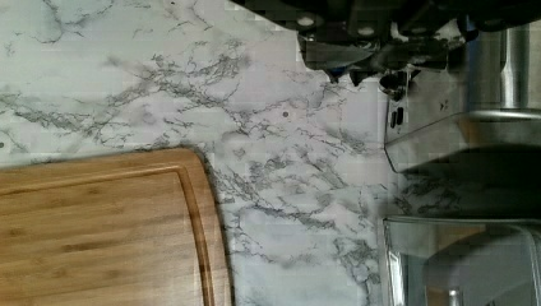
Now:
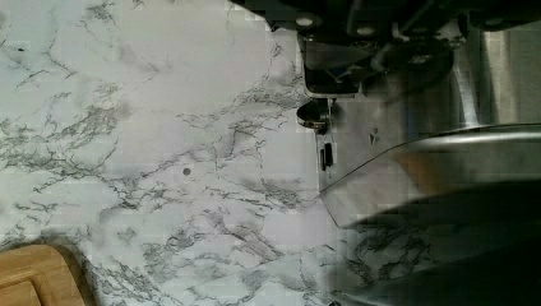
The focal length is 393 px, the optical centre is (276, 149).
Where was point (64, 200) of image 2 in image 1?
[198, 121]
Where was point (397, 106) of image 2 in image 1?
[466, 87]
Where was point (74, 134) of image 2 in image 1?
[208, 74]
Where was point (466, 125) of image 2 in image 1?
[505, 105]
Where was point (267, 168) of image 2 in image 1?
[344, 121]
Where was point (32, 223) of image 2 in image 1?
[175, 134]
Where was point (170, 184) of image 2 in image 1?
[272, 121]
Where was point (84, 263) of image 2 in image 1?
[209, 167]
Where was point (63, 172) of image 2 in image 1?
[198, 101]
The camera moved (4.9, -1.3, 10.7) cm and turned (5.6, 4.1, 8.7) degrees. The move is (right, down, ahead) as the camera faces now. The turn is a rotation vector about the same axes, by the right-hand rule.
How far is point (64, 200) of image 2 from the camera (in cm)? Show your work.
Match in image 1: (198, 121)
Lens distortion: small
With the camera's turn undone = (198, 121) rotated by (-5.6, -4.1, -8.7) degrees = (168, 174)
Disparity in x = 168 - 64 = 104 px
Pixels from centre = 168 - 276 = -108 px
Depth = (focal length × move right - pixels from centre × move ahead) / disparity = (393 × 4.9 - (-108) × 10.7) / 104 = (1925.7 - (-1155.6)) / 104 = 3081.3 / 104 = 29.6 cm
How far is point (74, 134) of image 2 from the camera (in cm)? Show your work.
Match in image 1: (208, 74)
Lens distortion: small
With the camera's turn undone = (208, 74) rotated by (-5.6, -4.1, -8.7) degrees = (172, 125)
Disparity in x = 172 - 74 = 98 px
Pixels from centre = 172 - 276 = -104 px
Depth = (focal length × move right - pixels from centre × move ahead) / disparity = (393 × 4.9 - (-104) × 10.7) / 98 = (1925.7 - (-1112.8)) / 98 = 3038.5 / 98 = 31.0 cm
